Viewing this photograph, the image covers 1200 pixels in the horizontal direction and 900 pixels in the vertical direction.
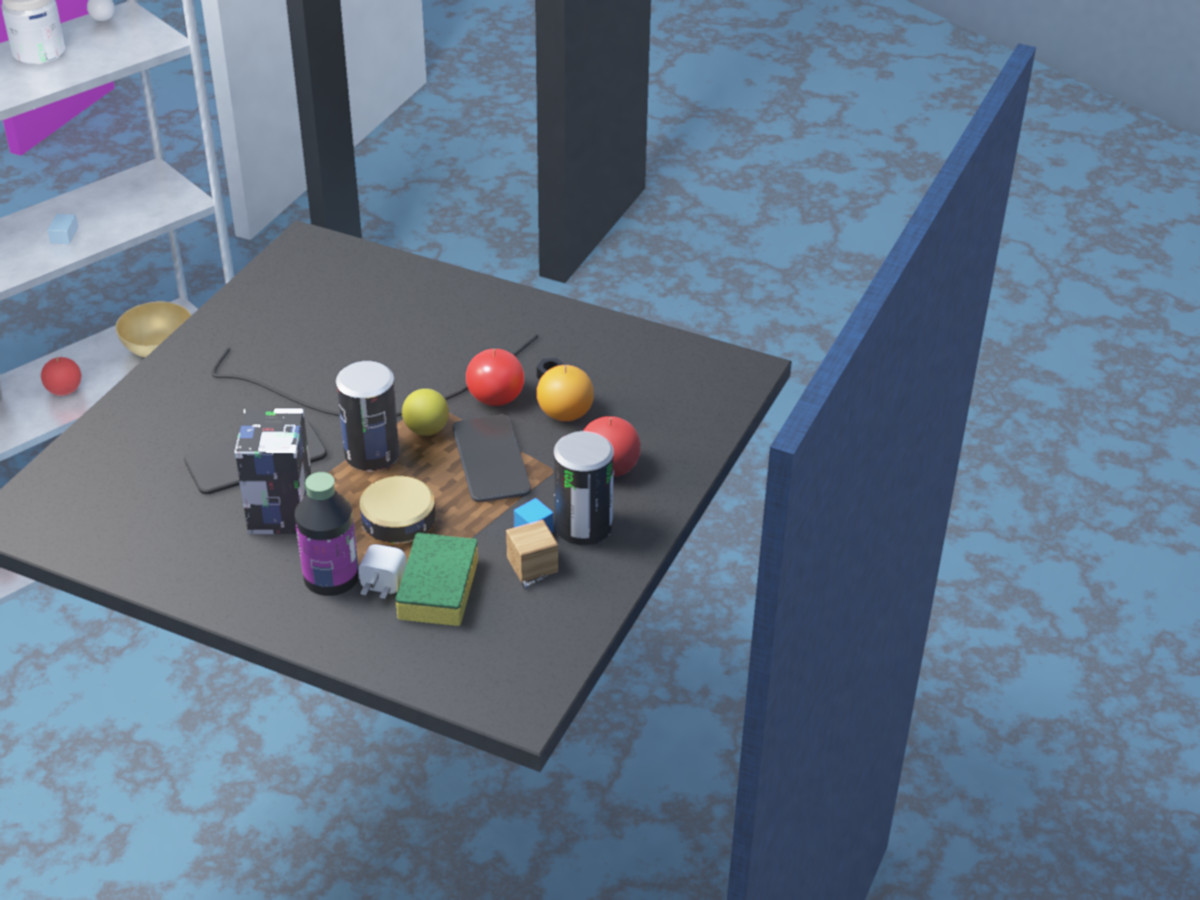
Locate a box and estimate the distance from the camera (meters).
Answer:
(272, 468), 1.980 meters

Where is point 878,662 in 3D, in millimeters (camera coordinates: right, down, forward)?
(336, 256, 2152)

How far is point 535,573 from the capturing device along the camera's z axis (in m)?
1.989

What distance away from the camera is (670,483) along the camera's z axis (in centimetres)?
212.1

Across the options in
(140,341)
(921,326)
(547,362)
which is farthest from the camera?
(140,341)

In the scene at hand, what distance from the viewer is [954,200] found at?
68.17 inches

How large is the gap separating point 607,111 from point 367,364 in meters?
1.960

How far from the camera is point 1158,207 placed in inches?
167.48

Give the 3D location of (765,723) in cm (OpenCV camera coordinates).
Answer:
(14.9, 24.7, 161.1)

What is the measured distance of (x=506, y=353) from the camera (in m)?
2.208

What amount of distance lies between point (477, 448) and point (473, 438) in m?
0.020

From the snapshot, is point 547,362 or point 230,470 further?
point 547,362

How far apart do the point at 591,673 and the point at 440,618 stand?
0.177m

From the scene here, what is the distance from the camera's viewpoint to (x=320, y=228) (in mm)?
2528

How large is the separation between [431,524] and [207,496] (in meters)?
0.273

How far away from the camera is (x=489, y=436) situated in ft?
7.117

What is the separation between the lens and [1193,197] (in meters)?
4.290

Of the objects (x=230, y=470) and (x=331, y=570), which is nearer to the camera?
(x=331, y=570)
